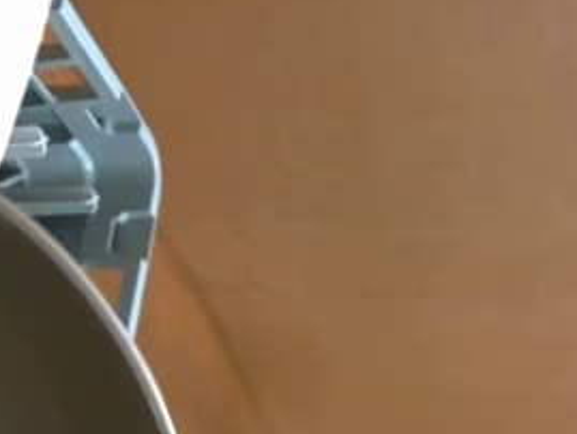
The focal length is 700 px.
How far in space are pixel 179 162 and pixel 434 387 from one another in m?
0.49

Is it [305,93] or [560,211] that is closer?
[305,93]

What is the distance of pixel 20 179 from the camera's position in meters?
0.38

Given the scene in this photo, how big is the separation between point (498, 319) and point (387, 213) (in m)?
0.20

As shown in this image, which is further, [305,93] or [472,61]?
[305,93]

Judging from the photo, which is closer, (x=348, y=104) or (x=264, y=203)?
(x=348, y=104)

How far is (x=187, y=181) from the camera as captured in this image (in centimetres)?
62.0

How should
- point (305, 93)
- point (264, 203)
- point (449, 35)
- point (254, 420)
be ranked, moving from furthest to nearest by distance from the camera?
point (254, 420) > point (264, 203) > point (305, 93) > point (449, 35)

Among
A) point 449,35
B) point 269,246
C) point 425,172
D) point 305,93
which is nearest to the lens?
point 449,35

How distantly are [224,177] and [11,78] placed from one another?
45.4 centimetres

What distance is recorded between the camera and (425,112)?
511 millimetres

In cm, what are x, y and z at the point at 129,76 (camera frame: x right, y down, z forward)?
(-12.0, -10.5, 52.3)

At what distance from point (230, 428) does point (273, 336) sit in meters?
0.13

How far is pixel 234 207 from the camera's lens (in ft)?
2.11

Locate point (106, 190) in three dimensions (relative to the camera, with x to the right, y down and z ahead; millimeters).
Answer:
(-105, -15, 392)

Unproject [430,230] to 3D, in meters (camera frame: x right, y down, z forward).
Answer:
(0.120, 0.013, 0.625)

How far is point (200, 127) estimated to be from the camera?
56.1 centimetres

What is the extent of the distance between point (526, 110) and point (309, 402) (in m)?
0.64

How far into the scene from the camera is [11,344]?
0.417 feet

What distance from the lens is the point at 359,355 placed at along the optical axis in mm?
858

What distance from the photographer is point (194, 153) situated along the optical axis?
1.925 feet

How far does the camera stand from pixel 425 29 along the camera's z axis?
17.84 inches

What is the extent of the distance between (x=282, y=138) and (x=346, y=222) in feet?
0.38
